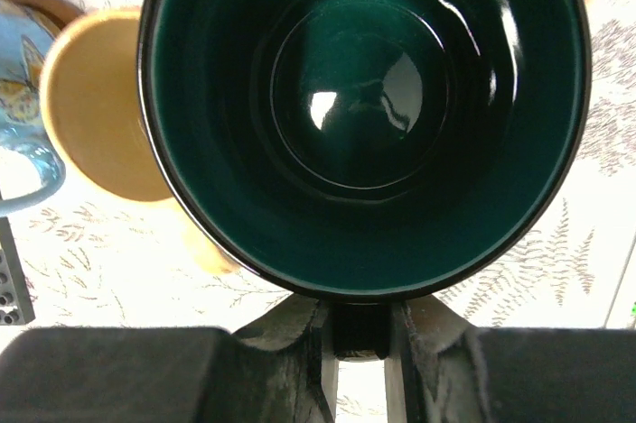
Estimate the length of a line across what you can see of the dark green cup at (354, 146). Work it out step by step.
True size ≈ 10.3 cm
Endpoints: (153, 146), (576, 146)
Size in pixels = 576 - 153 = 423 px
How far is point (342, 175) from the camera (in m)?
0.156
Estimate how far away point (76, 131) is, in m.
0.179
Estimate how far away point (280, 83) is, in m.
0.144
